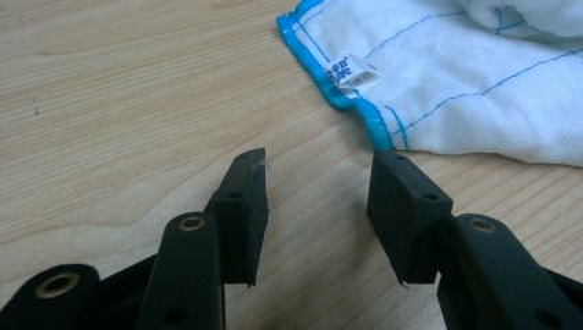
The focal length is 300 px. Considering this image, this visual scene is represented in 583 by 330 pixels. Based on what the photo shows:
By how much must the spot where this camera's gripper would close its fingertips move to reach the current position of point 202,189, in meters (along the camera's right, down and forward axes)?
(-0.044, 0.002, 0.000)

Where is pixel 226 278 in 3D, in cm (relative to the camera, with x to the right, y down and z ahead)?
(-1.6, 2.8, 7.4)

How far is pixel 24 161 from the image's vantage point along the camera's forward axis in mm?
120

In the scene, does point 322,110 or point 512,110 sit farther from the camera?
point 322,110

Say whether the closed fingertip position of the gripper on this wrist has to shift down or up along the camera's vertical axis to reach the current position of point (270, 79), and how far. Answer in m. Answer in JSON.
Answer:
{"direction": "up", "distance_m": 0.049}

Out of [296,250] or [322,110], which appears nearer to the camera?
[296,250]

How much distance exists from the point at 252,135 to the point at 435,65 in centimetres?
8.2

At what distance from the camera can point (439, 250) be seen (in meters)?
0.07

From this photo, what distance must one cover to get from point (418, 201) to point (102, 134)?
4.98 inches

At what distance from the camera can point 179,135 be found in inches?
4.97

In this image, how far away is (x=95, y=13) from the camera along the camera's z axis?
16.8 cm

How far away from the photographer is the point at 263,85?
0.14m

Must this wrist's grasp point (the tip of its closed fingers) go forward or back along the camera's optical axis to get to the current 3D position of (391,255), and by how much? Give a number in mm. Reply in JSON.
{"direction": "back", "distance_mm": 33}

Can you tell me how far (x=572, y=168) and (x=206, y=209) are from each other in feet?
0.46

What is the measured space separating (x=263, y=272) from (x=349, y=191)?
0.04 metres

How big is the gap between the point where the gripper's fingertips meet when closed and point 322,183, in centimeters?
0.3

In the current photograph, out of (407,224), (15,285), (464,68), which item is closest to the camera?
(407,224)

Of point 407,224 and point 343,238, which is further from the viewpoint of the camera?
point 343,238

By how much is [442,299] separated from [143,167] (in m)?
0.11

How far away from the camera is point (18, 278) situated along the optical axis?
0.10 meters

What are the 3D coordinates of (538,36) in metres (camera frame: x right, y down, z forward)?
(0.100, -0.052, 0.120)

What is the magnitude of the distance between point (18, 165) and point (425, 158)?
0.538 ft

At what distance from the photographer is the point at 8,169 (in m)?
0.12

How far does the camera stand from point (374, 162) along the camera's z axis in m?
0.09

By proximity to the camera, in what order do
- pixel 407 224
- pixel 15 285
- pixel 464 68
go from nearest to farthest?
pixel 407 224, pixel 15 285, pixel 464 68

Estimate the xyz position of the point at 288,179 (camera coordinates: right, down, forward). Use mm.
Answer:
(-1, 5, 116)

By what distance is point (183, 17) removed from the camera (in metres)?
0.17
